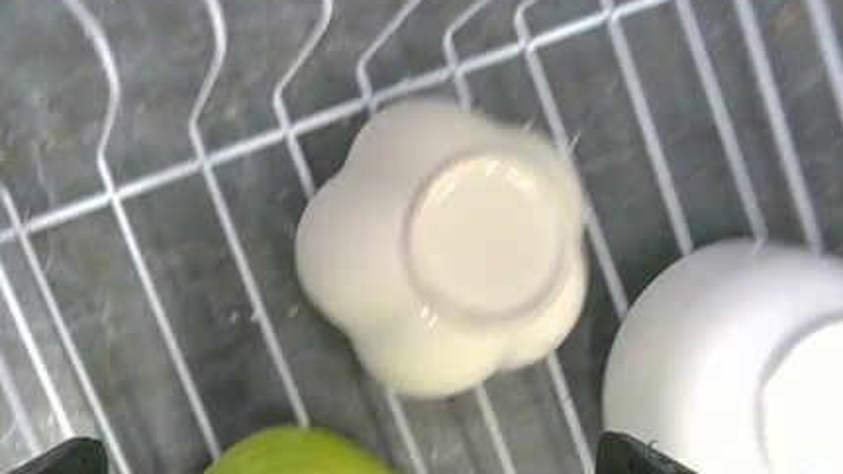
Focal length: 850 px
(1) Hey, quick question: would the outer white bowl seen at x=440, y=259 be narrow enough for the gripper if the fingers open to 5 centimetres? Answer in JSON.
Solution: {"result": false}
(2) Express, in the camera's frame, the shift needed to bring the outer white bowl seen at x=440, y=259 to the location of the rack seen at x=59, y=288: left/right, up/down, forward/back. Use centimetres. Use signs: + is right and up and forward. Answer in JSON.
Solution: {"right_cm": -12.6, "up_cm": -0.5, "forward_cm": 4.5}
